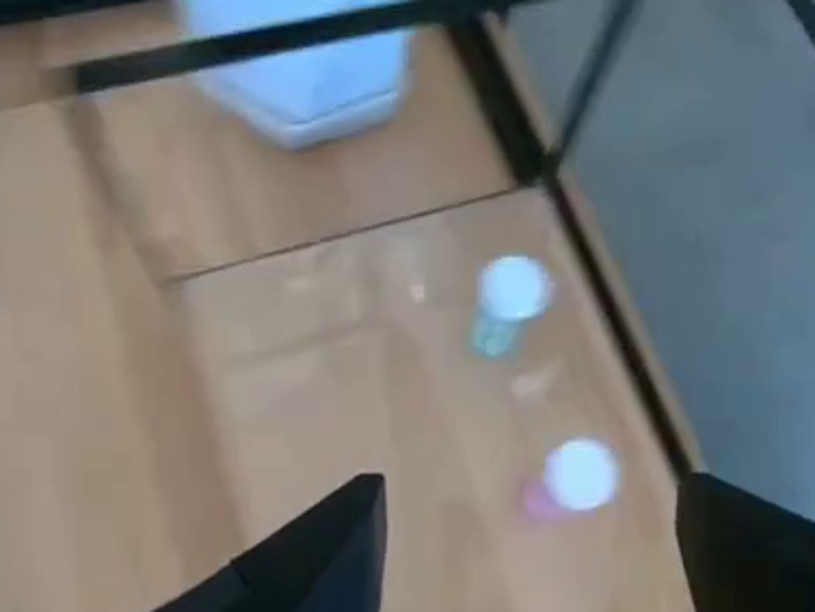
How far does the TCP still need to travel forward to reach the level of the bottle at (513, 282)? Answer: 7.4 inches
